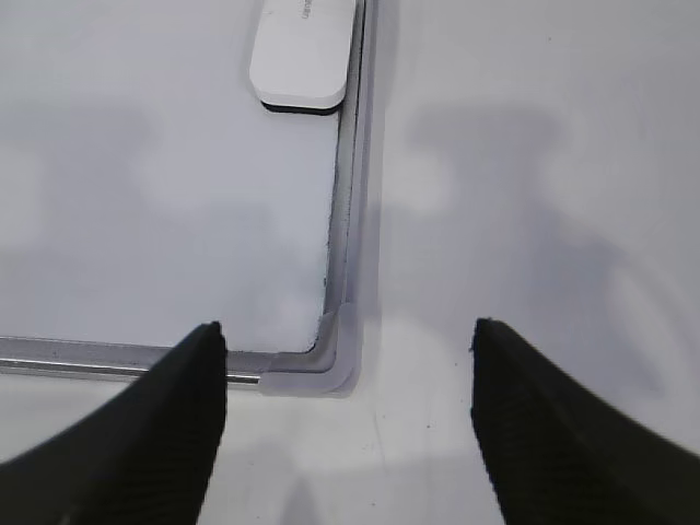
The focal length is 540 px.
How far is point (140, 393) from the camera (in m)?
0.087
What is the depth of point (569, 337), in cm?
29.2
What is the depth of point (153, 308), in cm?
29.0
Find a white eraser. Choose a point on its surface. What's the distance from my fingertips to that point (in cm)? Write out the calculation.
Where the fingertips would meet: at (347, 355), depth: about 12.1 cm
White eraser: at (300, 59), depth: about 34.4 cm
Forward = object depth - fingertip depth = 34.4 - 12.1 = 22.3 cm
Right of the fingertips: about -3.2 cm
Down from the fingertips: about -14.2 cm
Straight-line distance = sqrt(forward^2 + right^2 + down^2) = sqrt(22.3^2 + (-3.2)^2 + (-14.2)^2) = 26.6 cm
